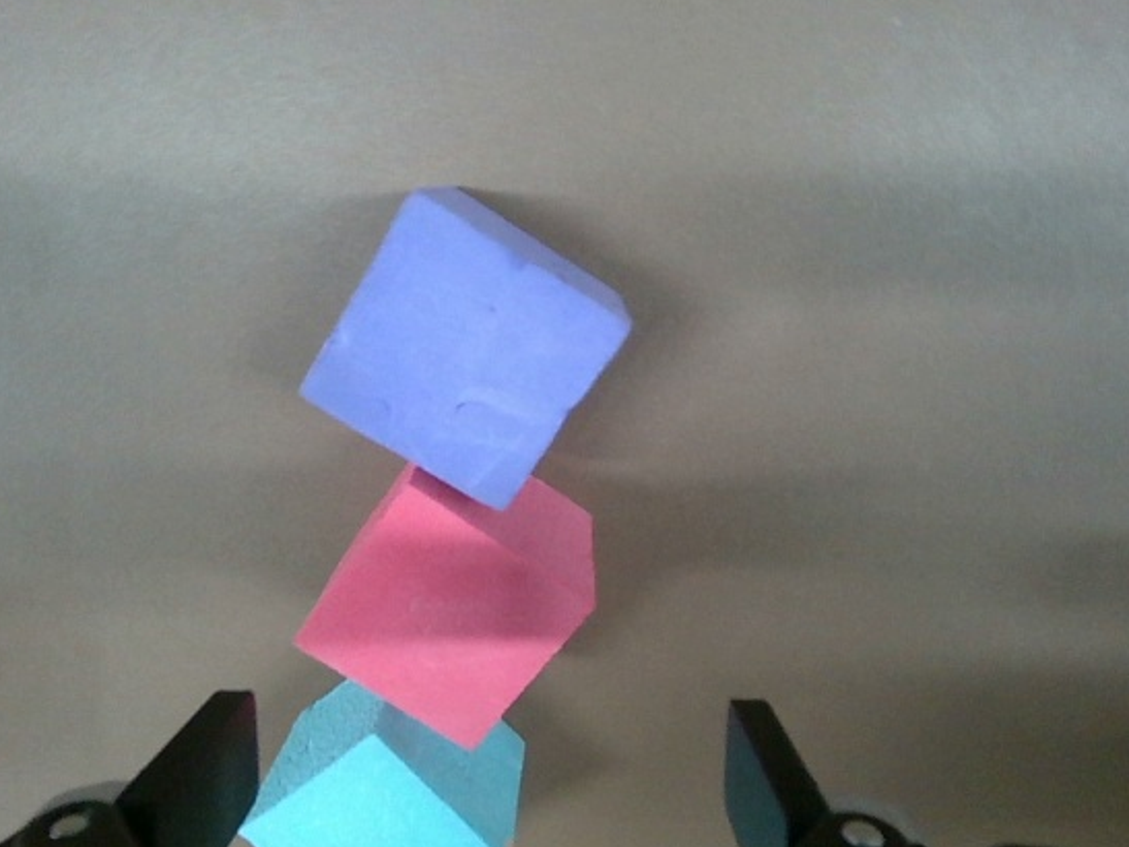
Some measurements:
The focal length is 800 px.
State which way the light blue block located at <382, 825> must move sideways for it to be horizontally centred in the photo. Answer: right
Is the width of the pink block located at <455, 606> shorter than 0.03 m? Answer: no
To get to the light blue block located at <382, 825>, does the purple block located at <465, 372> need to travel up or down in the frame? Answer: down
